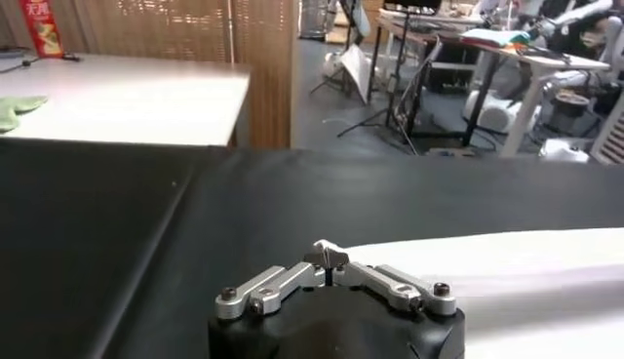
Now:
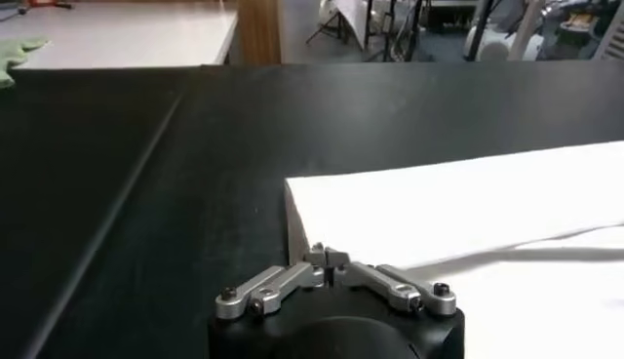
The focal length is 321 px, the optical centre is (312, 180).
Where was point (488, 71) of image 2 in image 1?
[522, 176]
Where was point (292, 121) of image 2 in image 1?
[312, 238]
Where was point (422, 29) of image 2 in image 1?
[423, 89]
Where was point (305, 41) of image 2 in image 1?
[310, 91]
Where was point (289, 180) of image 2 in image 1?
hidden
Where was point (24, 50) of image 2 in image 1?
[17, 113]
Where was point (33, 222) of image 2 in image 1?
out of view
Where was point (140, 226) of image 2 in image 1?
out of view
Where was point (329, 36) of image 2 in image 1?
[333, 89]
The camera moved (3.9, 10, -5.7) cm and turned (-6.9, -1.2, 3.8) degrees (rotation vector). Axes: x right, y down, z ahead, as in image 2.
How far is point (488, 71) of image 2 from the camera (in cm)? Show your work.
In image 1: (522, 176)
Lens distortion: small
Without the rotation = (522, 176) rotated by (6.9, 1.2, -3.8) degrees = (532, 122)
Disparity in y = 122 − 71 = 51 px
Pixels from centre = 122 − 180 = -58 px
Depth = (focal length × move down − pixels from centre × move ahead) ÷ disparity = (321 × 10 − (-58) × (-5.7)) ÷ 51 = (3210 − 330.6) ÷ 51 = 2879.4 ÷ 51 = 56.5 cm
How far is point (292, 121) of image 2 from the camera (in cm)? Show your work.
In image 1: (312, 238)
Lens distortion: small
Without the rotation = (312, 238) rotated by (6.9, 1.2, -3.8) degrees = (321, 198)
Disparity in y = 198 − 121 = 77 px
Pixels from centre = 198 − 180 = 18 px
Depth = (focal length × move down − pixels from centre × move ahead) ÷ disparity = (321 × 10 − 18 × (-5.7)) ÷ 77 = (3210 − (-102.6)) ÷ 77 = 3312.6 ÷ 77 = 43.0 cm
